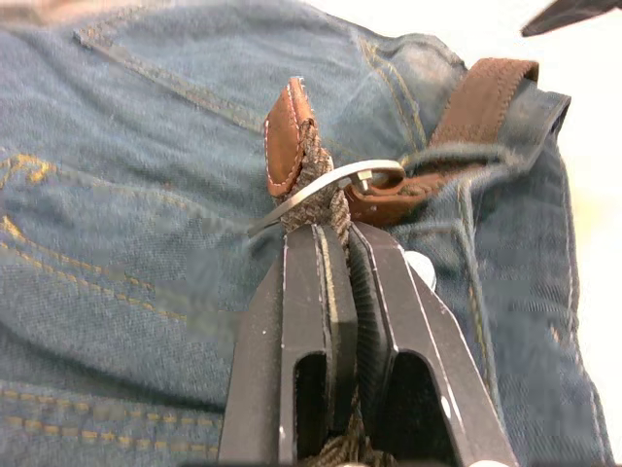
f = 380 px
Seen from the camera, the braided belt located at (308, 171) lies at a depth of 0.10 metres.
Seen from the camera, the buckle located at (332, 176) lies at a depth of 0.10 metres.
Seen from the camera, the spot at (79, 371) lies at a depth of 0.10 metres.
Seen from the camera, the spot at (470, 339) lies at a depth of 0.11 metres.
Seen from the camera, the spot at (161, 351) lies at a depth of 0.10 metres.
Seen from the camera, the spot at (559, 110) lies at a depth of 0.18 metres.
